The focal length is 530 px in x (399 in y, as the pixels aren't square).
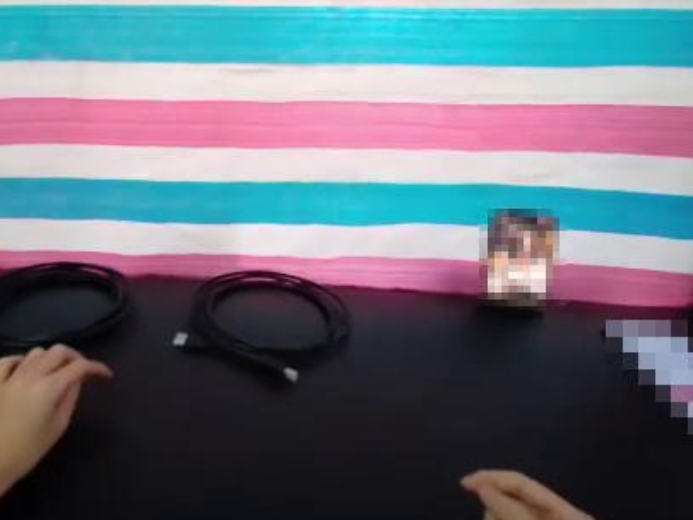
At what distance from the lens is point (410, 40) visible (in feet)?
1.66

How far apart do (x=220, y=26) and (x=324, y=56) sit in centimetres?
11.4

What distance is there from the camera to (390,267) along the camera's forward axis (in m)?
0.69

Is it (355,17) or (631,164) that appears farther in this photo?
(631,164)

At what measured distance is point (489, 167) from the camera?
0.64 meters

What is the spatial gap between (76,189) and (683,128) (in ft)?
2.22

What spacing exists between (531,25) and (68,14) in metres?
0.46

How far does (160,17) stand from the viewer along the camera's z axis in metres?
0.44

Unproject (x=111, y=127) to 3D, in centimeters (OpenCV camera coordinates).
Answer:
(-25.4, -18.2, 52.8)

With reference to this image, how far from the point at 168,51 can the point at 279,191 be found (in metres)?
0.24

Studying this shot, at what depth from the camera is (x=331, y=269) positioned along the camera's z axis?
68.6cm

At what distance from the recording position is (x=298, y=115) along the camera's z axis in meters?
0.55

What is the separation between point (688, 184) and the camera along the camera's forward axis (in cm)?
67.5

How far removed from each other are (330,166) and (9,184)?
37.7 centimetres

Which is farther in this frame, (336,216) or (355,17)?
(336,216)

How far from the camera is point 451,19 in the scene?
49.5 centimetres

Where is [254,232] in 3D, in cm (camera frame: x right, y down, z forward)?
(-10.8, -4.0, 64.4)

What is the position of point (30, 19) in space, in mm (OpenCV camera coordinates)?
(-308, -303, 425)

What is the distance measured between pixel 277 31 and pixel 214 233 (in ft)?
1.04

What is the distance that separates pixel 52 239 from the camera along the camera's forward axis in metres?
0.62
